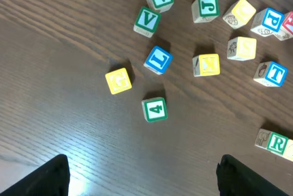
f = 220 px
[request] Does a 1.3 cm opening suffice to grasp the yellow block at 118,80 across its width?
[reply] No.
[request] What's the camera depth reading for the yellow block at 118,80 in cm?
[reply] 31.1
